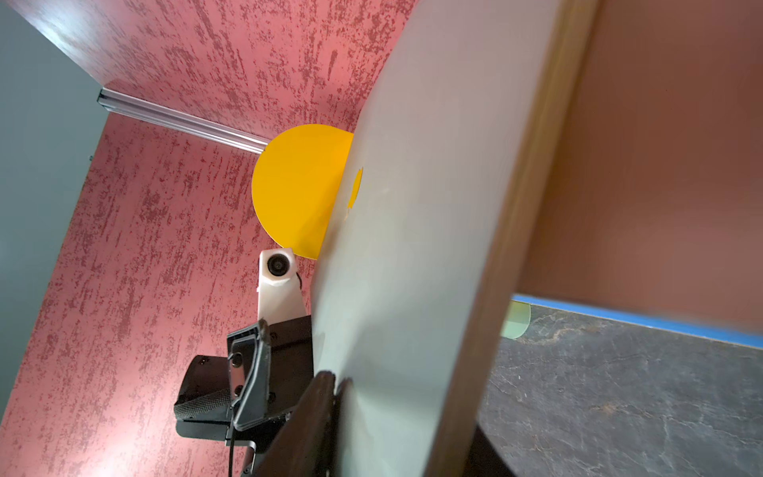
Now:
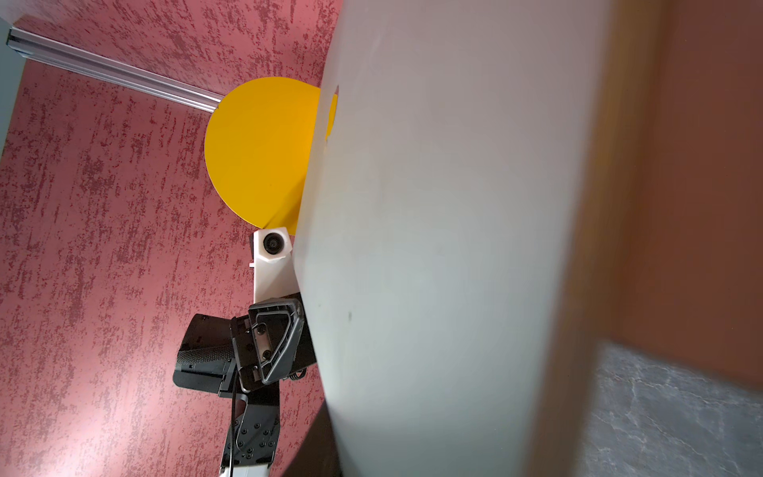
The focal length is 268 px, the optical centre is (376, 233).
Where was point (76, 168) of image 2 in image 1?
[138, 200]
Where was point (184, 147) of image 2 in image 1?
[228, 182]
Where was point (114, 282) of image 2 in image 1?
[159, 301]
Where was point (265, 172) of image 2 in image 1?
[301, 205]
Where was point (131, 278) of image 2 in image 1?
[173, 298]
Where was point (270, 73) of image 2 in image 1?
[306, 119]
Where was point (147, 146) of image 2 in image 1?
[197, 181]
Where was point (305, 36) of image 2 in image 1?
[339, 90]
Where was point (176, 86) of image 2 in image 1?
[225, 130]
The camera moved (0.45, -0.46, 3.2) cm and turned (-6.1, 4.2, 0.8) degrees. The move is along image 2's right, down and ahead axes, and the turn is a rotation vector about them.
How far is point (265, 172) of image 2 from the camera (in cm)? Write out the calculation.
Match in image 1: (301, 205)
Lens distortion: small
Without the rotation = (301, 205) rotated by (6.1, -4.2, -0.8) degrees = (277, 176)
Disparity in x = 277 − 265 = 12 px
Pixels from centre = 277 − 376 = -99 px
Depth = (focal length × move right − pixels from centre × move ahead) / disparity = (268 × 0.45 − (-99) × 3.2) / 12 = (120.6 − (-316.8)) / 12 = 437.4 / 12 = 36.4 cm
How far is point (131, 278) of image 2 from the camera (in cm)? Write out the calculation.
Match in image 1: (173, 298)
Lens distortion: small
Without the rotation = (173, 298) rotated by (6.1, -4.2, -0.8) degrees = (146, 274)
Disparity in x = 146 − 131 = 15 px
Pixels from centre = 146 − 376 = -230 px
Depth = (focal length × move right − pixels from centre × move ahead) / disparity = (268 × 0.45 − (-230) × 3.2) / 15 = (120.6 − (-736)) / 15 = 856.6 / 15 = 57.1 cm
